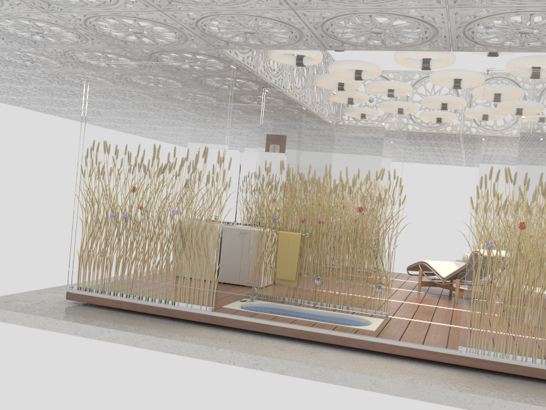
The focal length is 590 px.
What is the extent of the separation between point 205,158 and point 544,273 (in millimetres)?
3460

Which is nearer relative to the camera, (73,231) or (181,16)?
(181,16)

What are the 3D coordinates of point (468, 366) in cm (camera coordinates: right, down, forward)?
(185, 153, 554)

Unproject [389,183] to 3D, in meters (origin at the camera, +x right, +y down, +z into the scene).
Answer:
(1.36, -0.25, 6.84)

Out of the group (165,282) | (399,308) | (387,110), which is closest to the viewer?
(165,282)

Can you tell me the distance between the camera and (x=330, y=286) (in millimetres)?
7041

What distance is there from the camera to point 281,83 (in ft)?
27.9

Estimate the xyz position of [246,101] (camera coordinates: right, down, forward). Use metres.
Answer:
(-0.44, -1.70, 9.73)

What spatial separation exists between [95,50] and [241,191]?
2.91m

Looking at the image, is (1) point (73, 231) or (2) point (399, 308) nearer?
(1) point (73, 231)

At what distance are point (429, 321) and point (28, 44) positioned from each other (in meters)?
5.70

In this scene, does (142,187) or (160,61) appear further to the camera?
(160,61)

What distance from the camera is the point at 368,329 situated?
5.99 m

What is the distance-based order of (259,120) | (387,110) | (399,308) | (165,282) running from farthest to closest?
(259,120) → (399,308) → (387,110) → (165,282)

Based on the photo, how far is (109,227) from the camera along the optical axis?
6.58 metres

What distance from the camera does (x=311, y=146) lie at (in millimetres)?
7145

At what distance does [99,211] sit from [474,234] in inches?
158

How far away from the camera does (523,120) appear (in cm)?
523

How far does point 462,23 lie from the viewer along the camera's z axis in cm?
474

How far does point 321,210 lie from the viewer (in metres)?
7.09

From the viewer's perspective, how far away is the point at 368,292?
22.6 feet

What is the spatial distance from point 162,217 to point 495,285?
343cm

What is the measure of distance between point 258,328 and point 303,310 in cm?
98
